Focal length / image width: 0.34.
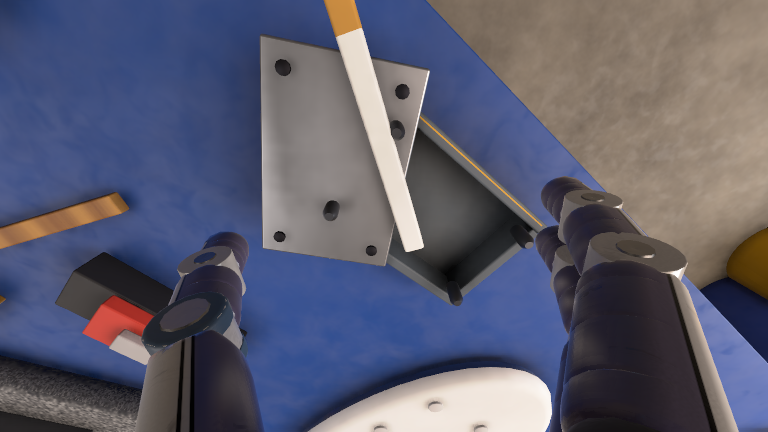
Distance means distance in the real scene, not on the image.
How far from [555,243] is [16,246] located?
50.4cm

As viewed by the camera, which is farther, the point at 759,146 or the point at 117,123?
the point at 759,146

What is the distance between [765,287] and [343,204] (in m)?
1.815

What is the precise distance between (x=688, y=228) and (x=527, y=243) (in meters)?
1.486

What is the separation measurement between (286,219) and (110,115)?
0.179m

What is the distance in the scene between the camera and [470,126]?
0.248 meters

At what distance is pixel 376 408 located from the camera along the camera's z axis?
38.5cm

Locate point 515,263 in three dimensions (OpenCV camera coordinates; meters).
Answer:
(0.147, 0.053, 0.315)

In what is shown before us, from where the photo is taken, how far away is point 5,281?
12.77 inches

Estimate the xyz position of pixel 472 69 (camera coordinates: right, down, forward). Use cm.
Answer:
(7.2, -11.9, 22.8)

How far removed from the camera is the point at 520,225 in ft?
0.803

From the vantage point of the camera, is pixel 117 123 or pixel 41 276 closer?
pixel 117 123

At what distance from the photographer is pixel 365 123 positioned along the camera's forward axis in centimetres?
18.4

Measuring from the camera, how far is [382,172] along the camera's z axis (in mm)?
199

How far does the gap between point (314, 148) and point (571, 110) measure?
106.6cm

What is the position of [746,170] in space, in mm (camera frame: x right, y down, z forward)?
(1362, -171, 1056)

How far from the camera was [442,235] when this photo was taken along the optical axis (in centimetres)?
29.1

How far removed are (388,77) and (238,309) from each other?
0.164 m

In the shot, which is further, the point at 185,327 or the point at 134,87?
the point at 134,87

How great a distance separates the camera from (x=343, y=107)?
197 mm

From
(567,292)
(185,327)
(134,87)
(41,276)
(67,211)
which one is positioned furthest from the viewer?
(41,276)

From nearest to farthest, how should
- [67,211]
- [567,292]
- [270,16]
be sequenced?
[567,292], [270,16], [67,211]

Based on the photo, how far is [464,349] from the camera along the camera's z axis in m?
0.378
